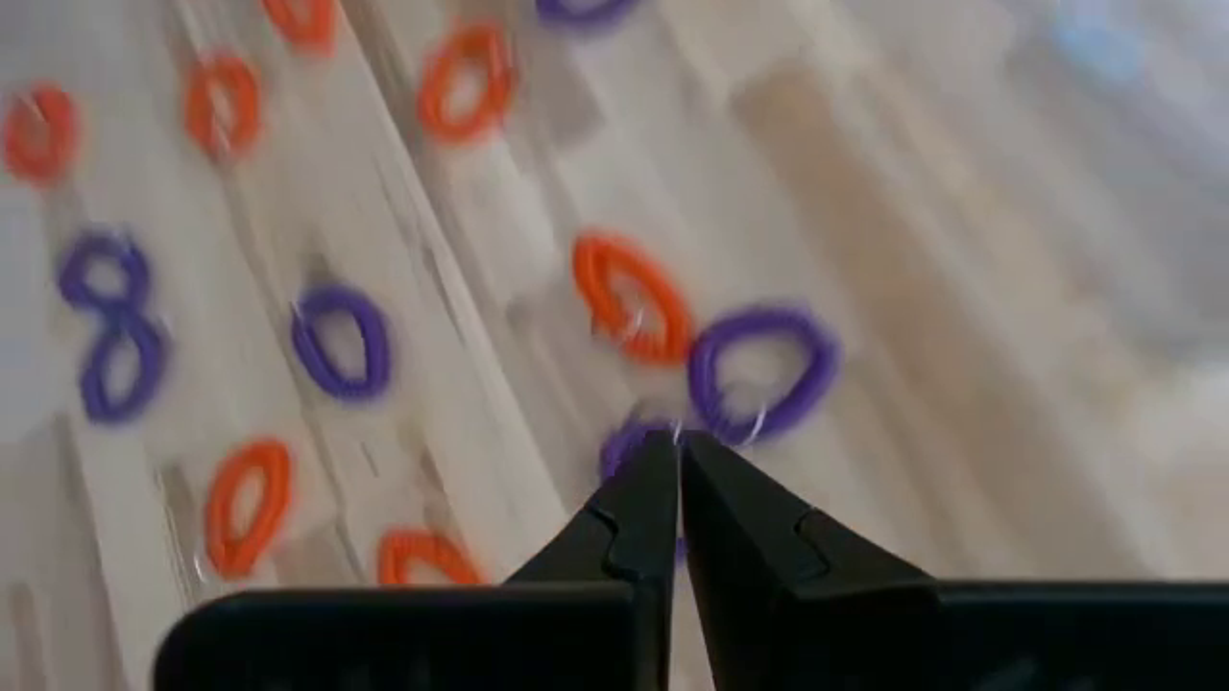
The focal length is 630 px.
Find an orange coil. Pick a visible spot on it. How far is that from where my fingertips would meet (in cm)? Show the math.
Where the fingertips would meet: at (683, 454), depth ≈ 10.9 cm
Orange coil: at (630, 298), depth ≈ 24.8 cm
Forward = object depth - fingertip depth = 24.8 - 10.9 = 13.9 cm
Right of the fingertips ≈ -0.8 cm
Down from the fingertips ≈ -3.8 cm
Straight-line distance = √(forward² + right² + down²) = √(13.9² + (-0.8)² + (-3.8)²) = 14.4 cm
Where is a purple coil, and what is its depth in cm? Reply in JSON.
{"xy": [763, 375], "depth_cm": 23.0}
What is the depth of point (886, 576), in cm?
6.0
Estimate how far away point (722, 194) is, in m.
0.248
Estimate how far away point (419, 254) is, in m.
0.279
